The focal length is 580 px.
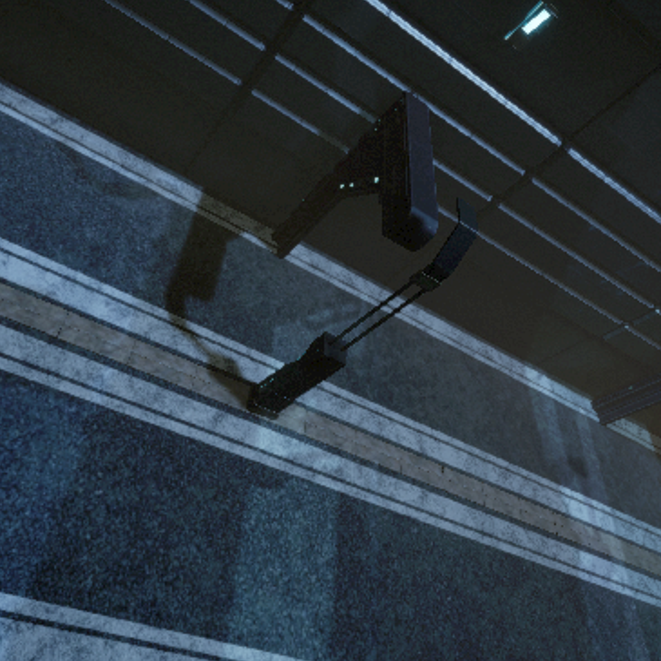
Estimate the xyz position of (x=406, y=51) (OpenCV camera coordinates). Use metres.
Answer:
(1.40, -5.17, 10.10)

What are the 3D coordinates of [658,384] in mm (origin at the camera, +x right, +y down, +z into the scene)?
(9716, 1460, 17867)

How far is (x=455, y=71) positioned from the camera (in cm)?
1037

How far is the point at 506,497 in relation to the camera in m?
14.7

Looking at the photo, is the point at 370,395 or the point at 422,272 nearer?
the point at 422,272

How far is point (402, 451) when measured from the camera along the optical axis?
13337mm

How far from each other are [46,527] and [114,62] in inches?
331

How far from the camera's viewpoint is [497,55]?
405 inches

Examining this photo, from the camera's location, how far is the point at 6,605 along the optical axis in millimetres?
7880

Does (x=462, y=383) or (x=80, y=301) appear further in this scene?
(x=462, y=383)

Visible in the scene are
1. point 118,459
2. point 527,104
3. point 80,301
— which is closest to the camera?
point 118,459

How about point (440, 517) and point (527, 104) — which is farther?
point (440, 517)

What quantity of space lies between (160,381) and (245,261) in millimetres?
3712

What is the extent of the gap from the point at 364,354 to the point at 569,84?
7.29 m

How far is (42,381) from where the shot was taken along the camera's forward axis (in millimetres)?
9283

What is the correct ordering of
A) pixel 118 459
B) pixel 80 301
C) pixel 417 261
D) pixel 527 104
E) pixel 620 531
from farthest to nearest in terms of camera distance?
pixel 620 531 > pixel 417 261 > pixel 527 104 > pixel 80 301 > pixel 118 459

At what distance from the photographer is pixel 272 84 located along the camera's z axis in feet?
35.4

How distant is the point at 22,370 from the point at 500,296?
11677 millimetres

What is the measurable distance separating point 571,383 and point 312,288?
32.4 ft

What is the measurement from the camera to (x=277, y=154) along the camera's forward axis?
12438 millimetres

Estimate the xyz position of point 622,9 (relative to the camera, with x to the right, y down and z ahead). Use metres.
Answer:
(4.98, -5.51, 9.35)

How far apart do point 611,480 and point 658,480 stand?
283cm

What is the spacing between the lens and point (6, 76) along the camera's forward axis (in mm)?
11218
